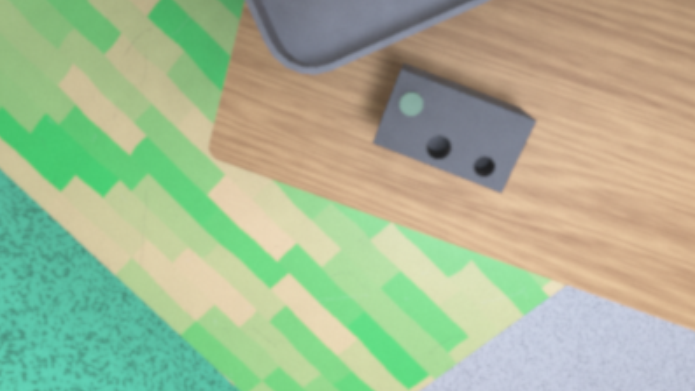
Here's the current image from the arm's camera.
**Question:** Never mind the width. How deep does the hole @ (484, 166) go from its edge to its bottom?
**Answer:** 1.1 inches

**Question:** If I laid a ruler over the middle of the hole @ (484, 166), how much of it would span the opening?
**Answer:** 0.6 inches

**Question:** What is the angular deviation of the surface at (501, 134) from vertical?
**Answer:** 90°

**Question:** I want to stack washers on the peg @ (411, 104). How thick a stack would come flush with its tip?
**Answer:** 0.3 inches

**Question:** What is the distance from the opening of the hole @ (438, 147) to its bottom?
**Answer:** 1.2 inches

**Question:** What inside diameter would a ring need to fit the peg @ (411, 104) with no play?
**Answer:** 0.7 inches

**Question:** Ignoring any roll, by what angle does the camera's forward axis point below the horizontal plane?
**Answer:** 70°

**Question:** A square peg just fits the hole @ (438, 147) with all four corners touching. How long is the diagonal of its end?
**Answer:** 0.7 inches

